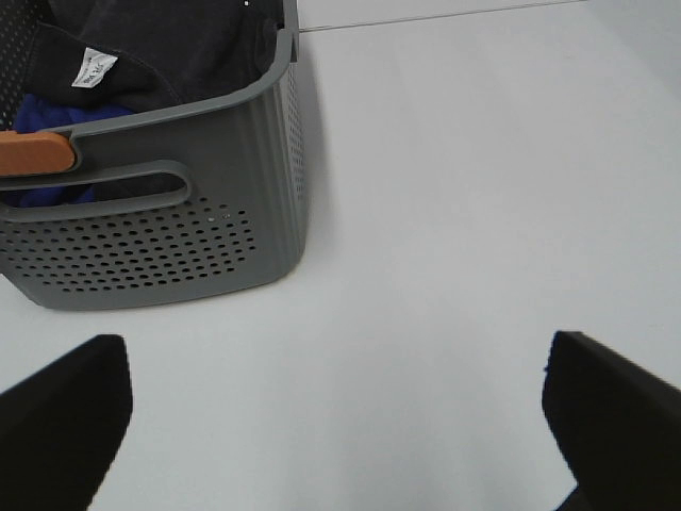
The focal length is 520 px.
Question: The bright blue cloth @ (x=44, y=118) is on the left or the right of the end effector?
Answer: left

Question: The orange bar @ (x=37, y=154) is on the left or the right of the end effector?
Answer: left

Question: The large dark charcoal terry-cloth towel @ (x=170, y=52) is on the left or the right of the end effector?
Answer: left

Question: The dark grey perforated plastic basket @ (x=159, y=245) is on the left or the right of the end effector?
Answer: left

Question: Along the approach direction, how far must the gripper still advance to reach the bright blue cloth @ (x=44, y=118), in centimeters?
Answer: 36.3 centimeters

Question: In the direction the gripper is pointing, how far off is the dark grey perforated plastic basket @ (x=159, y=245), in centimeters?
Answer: 23.6 centimeters

